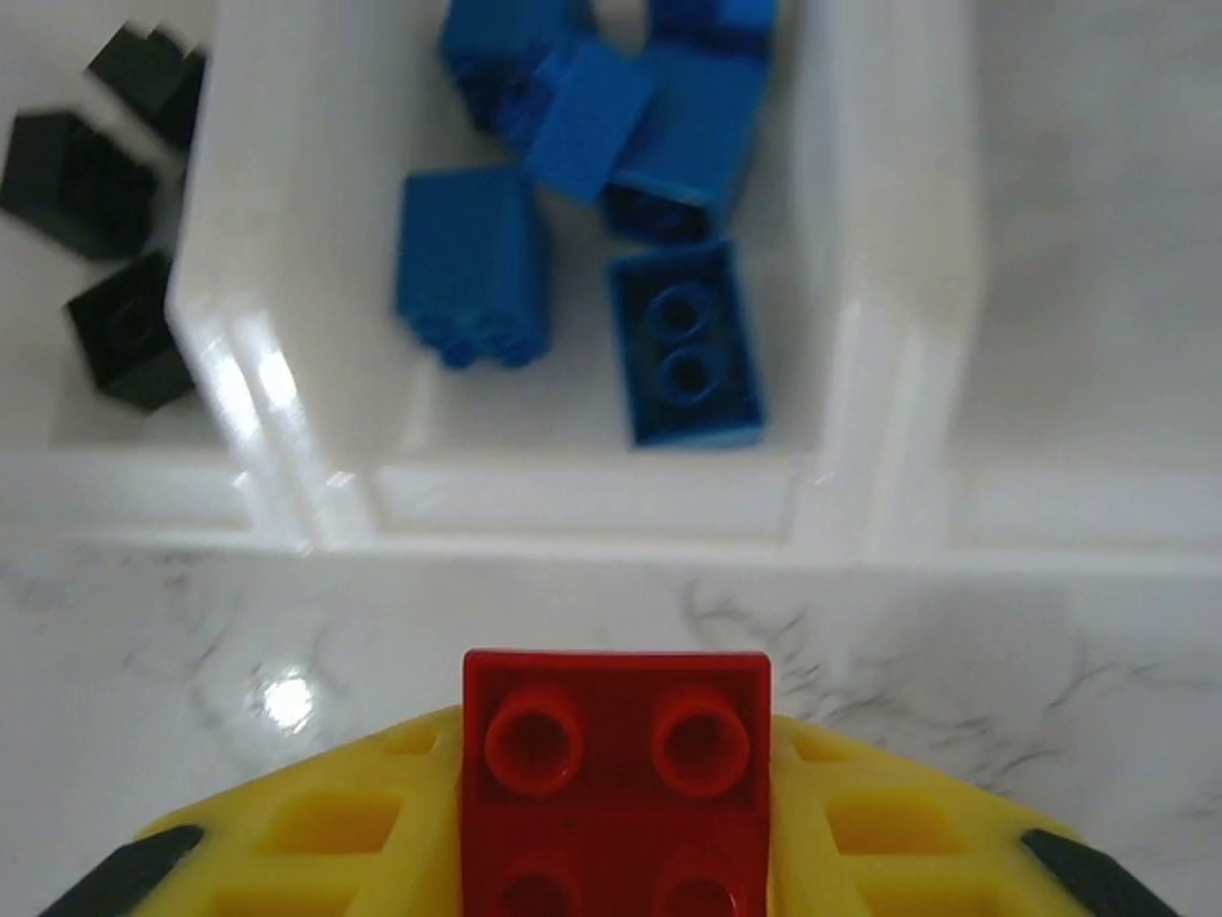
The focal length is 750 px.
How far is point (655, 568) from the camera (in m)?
0.19
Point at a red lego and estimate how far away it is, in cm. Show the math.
Location: (617, 788)
Opposite edges: (462, 784), (768, 786)
Apparent size = sqrt((768 - 462)**2 + (786 - 784)**2) = 306 px
Actual size ~ 2.9 cm
Distance = focal length * actual size / apparent size = 750 * 2.9 / 306 = 7.1 cm
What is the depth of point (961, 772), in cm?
17.4
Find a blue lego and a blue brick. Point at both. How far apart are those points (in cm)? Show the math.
Blue lego: pixel (472, 243), depth ~ 18.0 cm
Blue brick: pixel (684, 348), depth ~ 17.8 cm
Gap in the image plane ~ 5.7 cm
Depth gap = 18.0 - 17.8 = 0.2 cm
Total distance = sqrt(gap in the image plane**2 + depth gap**2) = sqrt(5.7**2 + 0.2**2) = 5.7 cm
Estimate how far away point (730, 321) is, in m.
0.18
